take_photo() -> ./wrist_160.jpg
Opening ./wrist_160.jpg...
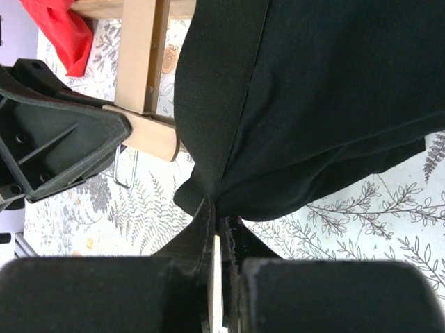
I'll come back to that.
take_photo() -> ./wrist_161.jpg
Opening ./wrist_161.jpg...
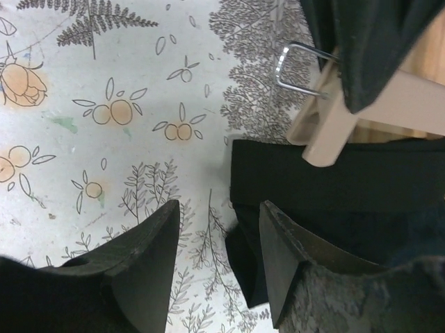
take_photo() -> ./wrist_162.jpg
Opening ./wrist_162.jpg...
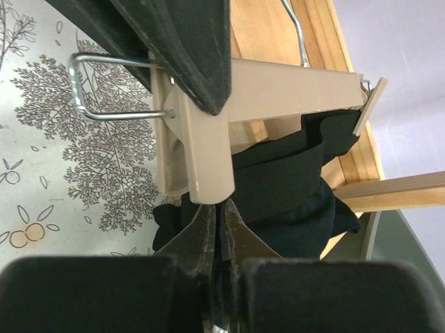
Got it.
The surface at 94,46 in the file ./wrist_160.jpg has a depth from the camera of 41.9 cm.
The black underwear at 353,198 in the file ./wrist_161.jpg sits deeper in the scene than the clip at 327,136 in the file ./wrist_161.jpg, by 3.6 cm.
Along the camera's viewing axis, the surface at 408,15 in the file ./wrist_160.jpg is 13.7 cm out.
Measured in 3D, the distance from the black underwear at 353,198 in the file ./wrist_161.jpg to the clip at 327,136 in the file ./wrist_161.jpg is 5.7 cm.
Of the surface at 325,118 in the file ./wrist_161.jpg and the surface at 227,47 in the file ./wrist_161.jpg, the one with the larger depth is the surface at 227,47 in the file ./wrist_161.jpg.
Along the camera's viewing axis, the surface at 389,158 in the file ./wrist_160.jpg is 17.0 cm out.
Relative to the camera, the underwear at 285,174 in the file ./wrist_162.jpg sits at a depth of 19.1 cm.
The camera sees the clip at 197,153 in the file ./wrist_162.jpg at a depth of 10.2 cm.
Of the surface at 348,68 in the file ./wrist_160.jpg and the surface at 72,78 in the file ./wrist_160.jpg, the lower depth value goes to the surface at 348,68 in the file ./wrist_160.jpg.
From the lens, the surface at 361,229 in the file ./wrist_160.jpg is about 18.5 cm away.
